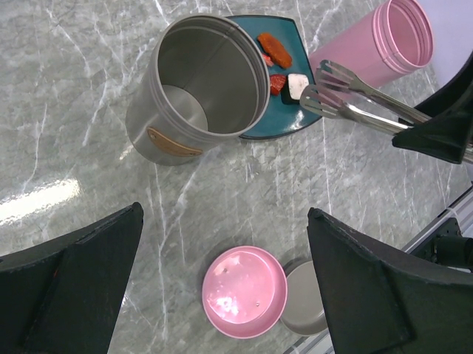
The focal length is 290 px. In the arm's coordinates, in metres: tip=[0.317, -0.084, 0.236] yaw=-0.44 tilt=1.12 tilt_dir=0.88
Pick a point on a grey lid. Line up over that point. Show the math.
Grey lid: pixel (303, 299)
Going straight down, the gripper lands at: (145, 222)
Error right in the picture: about 0.239 m
Error up in the picture: about -0.109 m
Picture right, in the arm's axes = (cos(yaw), sin(yaw)) = (cos(-0.44), sin(-0.44)) = (0.905, -0.426)
Picture up, in the arm's axes = (-sin(yaw), cos(yaw)) = (0.426, 0.905)
Move = error right * picture right + error up * picture up = 0.239 * (0.905, -0.426) + (-0.109) * (0.426, 0.905) = (0.170, -0.200) m
New position = tip + move = (0.317, -0.084) + (0.170, -0.200) = (0.487, -0.284) m
Length of the move = sqrt(0.170^2 + (-0.200)^2) = 0.262 m
Lined up already (within 0.02 m)? 0.262 >= 0.02, so no
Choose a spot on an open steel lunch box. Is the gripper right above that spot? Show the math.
Open steel lunch box: pixel (196, 84)
Going straight down, the gripper lands at: (145, 222)
Error right in the picture: about 0.042 m
Error up in the picture: about 0.168 m
Picture right, in the arm's axes = (cos(yaw), sin(yaw)) = (cos(-0.44), sin(-0.44)) = (0.905, -0.426)
Picture up, in the arm's axes = (-sin(yaw), cos(yaw)) = (0.426, 0.905)
Move = error right * picture right + error up * picture up = 0.042 * (0.905, -0.426) + 0.168 * (0.426, 0.905) = (0.110, 0.134) m
New position = tip + move = (0.317, -0.084) + (0.110, 0.134) = (0.427, 0.050) m
Length of the move = sqrt(0.110^2 + 0.134^2) = 0.173 m
Lined up (within 0.02 m)? 0.173 >= 0.02, so no
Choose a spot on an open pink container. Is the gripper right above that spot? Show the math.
Open pink container: pixel (377, 44)
Going straight down, the gripper lands at: (145, 222)
Error right in the picture: about 0.271 m
Error up in the picture: about 0.247 m
Picture right, in the arm's axes = (cos(yaw), sin(yaw)) = (cos(-0.44), sin(-0.44)) = (0.905, -0.426)
Picture up, in the arm's axes = (-sin(yaw), cos(yaw)) = (0.426, 0.905)
Move = error right * picture right + error up * picture up = 0.271 * (0.905, -0.426) + 0.247 * (0.426, 0.905) = (0.350, 0.108) m
New position = tip + move = (0.317, -0.084) + (0.350, 0.108) = (0.667, 0.024) m
Length of the move = sqrt(0.350^2 + 0.108^2) = 0.366 m
Lined up (within 0.02 m)? 0.366 >= 0.02, so no
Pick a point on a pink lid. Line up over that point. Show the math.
Pink lid: pixel (244, 291)
Going straight down, the gripper lands at: (145, 222)
Error right in the picture: about 0.133 m
Error up in the picture: about -0.089 m
Picture right, in the arm's axes = (cos(yaw), sin(yaw)) = (cos(-0.44), sin(-0.44)) = (0.905, -0.426)
Picture up, in the arm's axes = (-sin(yaw), cos(yaw)) = (0.426, 0.905)
Move = error right * picture right + error up * picture up = 0.133 * (0.905, -0.426) + (-0.089) * (0.426, 0.905) = (0.082, -0.137) m
New position = tip + move = (0.317, -0.084) + (0.082, -0.137) = (0.399, -0.221) m
Length of the move = sqrt(0.082^2 + (-0.137)^2) = 0.160 m
Lined up already (within 0.02 m)? 0.160 >= 0.02, so no
